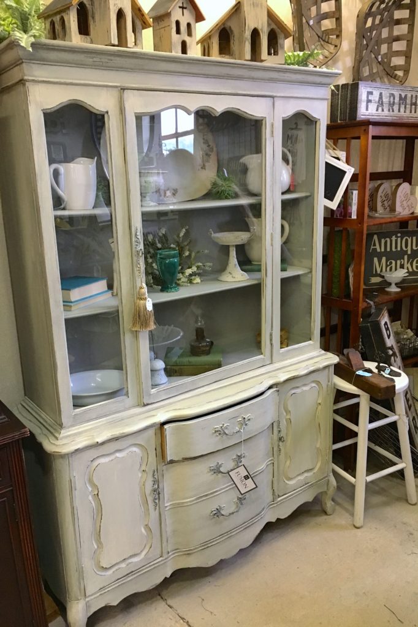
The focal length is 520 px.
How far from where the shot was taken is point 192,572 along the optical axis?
195 cm

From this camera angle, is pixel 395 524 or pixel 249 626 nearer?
pixel 249 626

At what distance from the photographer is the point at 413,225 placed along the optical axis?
2.90 meters

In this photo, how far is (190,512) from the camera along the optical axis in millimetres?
1761

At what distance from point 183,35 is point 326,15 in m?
1.00

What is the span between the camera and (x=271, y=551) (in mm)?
2047

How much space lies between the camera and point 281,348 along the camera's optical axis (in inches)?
79.0

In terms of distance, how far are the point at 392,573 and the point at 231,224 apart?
1400 mm

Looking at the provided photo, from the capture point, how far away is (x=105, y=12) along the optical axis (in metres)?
1.36

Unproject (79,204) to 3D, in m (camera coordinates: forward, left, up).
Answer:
(1.47, 0.36, 0.31)

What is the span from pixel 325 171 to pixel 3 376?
4.85ft

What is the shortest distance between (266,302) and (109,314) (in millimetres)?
614

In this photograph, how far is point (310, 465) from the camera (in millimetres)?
2145

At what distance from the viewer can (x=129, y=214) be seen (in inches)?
59.0

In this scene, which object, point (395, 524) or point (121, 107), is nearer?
point (121, 107)

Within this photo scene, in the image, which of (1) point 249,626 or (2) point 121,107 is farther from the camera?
(1) point 249,626

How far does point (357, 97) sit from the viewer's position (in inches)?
86.0

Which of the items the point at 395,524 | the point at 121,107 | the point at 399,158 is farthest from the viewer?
the point at 399,158

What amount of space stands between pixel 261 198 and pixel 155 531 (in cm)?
118

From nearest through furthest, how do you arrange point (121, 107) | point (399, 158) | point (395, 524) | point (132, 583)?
point (121, 107), point (132, 583), point (395, 524), point (399, 158)

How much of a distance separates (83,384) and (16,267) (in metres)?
0.42

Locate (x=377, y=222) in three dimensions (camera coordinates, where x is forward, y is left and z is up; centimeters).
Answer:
(230, -74, 40)

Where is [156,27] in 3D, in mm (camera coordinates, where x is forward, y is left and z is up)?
(1534, 154, 838)
